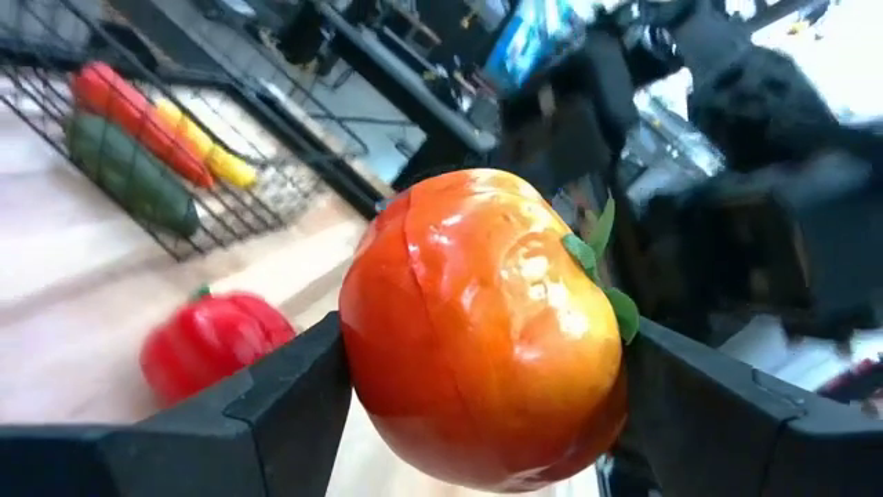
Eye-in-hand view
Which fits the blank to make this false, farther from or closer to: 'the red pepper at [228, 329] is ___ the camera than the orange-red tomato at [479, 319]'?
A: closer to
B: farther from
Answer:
A
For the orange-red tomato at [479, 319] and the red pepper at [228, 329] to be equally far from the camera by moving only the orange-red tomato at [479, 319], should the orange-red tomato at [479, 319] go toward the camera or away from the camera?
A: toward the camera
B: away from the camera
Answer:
B
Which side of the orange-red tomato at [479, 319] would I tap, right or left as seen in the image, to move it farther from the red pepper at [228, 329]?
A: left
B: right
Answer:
A
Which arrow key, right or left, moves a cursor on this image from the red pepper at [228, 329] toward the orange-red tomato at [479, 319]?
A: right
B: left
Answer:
A
